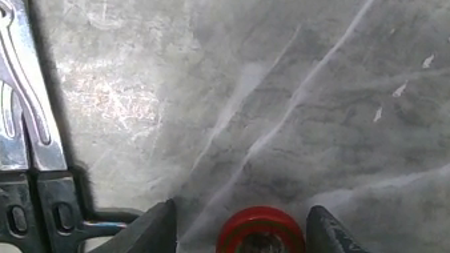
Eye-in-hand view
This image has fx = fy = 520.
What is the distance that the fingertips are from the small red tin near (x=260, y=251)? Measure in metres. 0.012
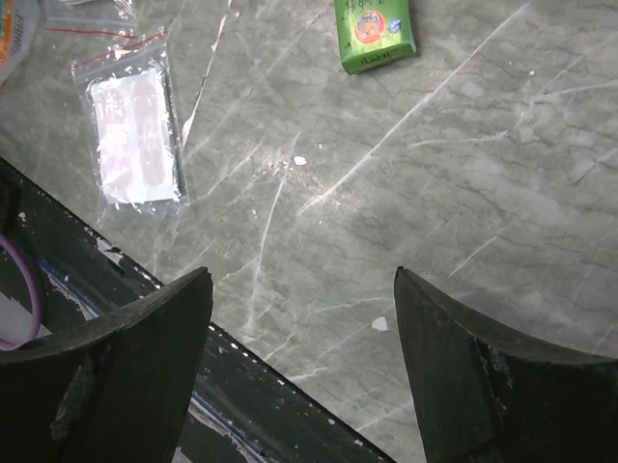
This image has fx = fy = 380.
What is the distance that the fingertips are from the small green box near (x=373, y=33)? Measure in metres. 0.120
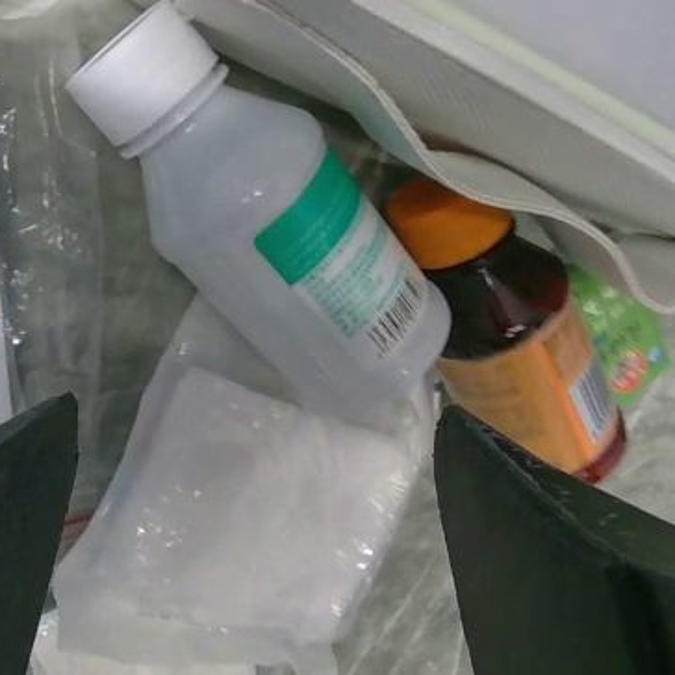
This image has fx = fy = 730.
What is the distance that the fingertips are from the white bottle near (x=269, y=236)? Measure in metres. 0.037
